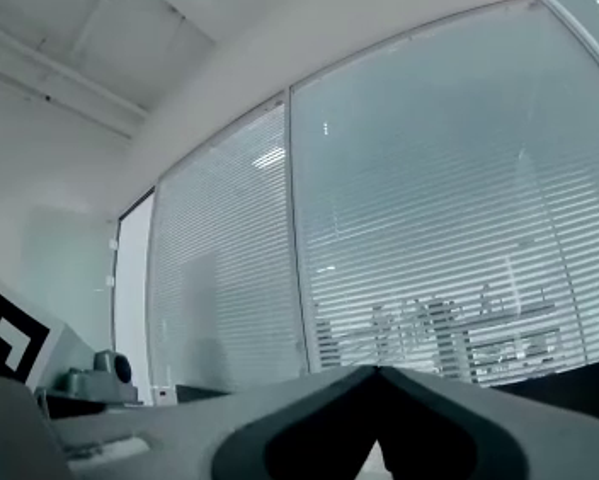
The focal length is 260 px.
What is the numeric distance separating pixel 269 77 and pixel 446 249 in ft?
4.014

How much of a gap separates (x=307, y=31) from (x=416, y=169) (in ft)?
3.572

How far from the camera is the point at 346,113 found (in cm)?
89.4

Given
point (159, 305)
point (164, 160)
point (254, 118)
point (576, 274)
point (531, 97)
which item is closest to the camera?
point (576, 274)

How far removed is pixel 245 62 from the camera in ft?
4.743

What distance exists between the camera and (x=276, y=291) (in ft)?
3.021

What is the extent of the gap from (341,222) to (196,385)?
1.009m

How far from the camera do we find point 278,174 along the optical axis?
1.035 m

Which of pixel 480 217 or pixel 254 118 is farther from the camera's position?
pixel 254 118

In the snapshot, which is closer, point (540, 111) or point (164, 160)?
point (540, 111)

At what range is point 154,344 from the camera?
142.8 cm

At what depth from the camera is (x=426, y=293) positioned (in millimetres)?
606

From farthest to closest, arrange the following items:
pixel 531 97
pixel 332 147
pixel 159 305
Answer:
pixel 159 305 > pixel 332 147 > pixel 531 97

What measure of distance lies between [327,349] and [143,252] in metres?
1.486

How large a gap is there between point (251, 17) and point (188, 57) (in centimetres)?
64.7

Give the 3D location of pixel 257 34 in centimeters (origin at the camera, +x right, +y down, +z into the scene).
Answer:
(-35.3, -132.5, 147.5)

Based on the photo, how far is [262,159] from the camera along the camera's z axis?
1.116 m

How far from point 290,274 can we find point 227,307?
35.5cm

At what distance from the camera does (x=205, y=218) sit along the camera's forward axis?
1.292m

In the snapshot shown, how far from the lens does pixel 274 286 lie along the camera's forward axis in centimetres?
92.9

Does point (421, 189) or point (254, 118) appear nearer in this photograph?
point (421, 189)

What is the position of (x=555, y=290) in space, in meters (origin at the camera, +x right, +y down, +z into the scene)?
(0.585, 0.127, 0.400)

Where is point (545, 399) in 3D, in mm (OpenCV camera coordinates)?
(518, 377, 346)
